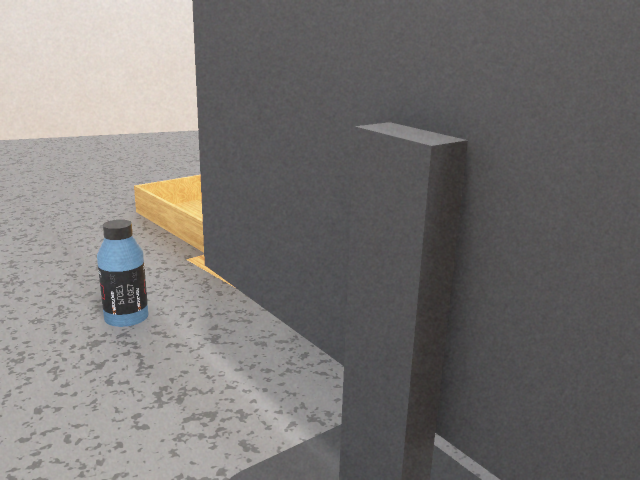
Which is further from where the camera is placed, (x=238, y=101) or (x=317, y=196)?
(x=238, y=101)

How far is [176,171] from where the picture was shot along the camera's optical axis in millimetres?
1309

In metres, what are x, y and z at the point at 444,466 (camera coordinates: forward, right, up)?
(0.470, 0.096, -0.174)

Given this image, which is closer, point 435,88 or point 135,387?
point 435,88

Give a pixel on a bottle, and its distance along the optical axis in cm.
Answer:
[122,275], 65.9 cm

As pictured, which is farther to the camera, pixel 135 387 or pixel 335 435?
pixel 135 387

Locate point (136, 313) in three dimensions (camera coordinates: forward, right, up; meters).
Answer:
(0.682, -0.205, -0.082)

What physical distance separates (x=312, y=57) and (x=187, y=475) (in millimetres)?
322

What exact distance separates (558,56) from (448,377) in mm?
177

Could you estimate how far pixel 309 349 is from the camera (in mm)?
645

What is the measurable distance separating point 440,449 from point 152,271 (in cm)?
47.9

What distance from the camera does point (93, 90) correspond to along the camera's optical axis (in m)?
3.664

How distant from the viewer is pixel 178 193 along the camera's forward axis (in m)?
1.086

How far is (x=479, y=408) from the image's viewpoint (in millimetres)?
324

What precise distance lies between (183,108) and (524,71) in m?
3.782

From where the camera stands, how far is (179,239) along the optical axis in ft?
3.066

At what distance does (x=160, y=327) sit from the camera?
0.680m

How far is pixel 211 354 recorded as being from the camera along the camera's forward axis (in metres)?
0.631
